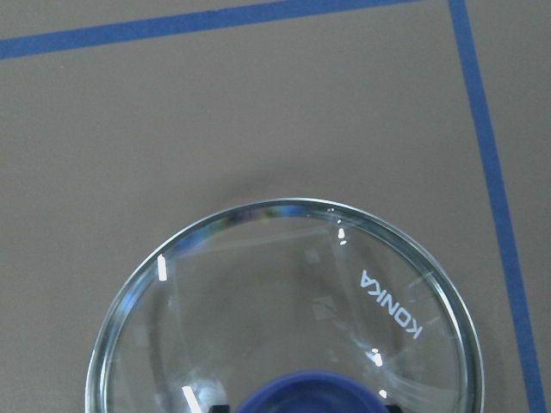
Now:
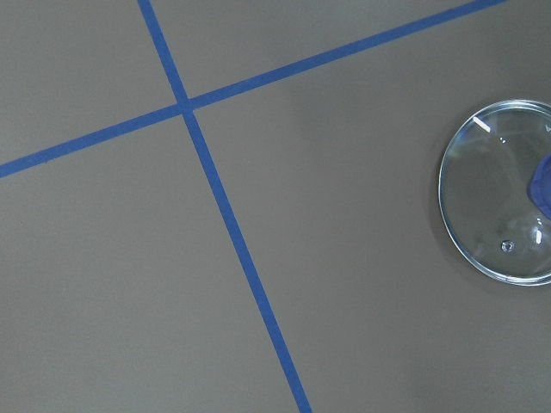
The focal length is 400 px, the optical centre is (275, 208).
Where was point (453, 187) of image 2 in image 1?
[149, 333]
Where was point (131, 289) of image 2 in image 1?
out of view
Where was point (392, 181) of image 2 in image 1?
[32, 302]
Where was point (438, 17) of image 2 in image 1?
[192, 22]
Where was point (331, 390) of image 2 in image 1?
out of view
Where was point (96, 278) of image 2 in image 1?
out of view
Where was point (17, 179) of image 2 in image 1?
out of view
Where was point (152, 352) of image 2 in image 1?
out of view
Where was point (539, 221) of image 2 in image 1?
out of view
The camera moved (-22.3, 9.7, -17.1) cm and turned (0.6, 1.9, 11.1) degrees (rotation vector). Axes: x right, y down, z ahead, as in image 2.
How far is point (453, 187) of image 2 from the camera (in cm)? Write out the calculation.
Same point in image 1: (149, 333)
Lens distortion: small
Without the rotation = (149, 333) rotated by (-0.6, -1.9, -11.1) degrees = (161, 362)
Parallax in x = 161 - 453 = -292 px
Pixels from centre = 161 - 275 = -114 px
Depth = (focal length * move right - pixels from centre * move ahead) / parallax = (400 * (-22.3) - (-114) * (-17.1)) / (-292) = (-8920 - 1949.4) / (-292) = -10869.4 / (-292) = 37.2 cm
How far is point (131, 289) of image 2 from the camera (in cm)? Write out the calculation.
Same point in image 1: out of view, so can't triangulate
Depth by eye: about 33.4 cm
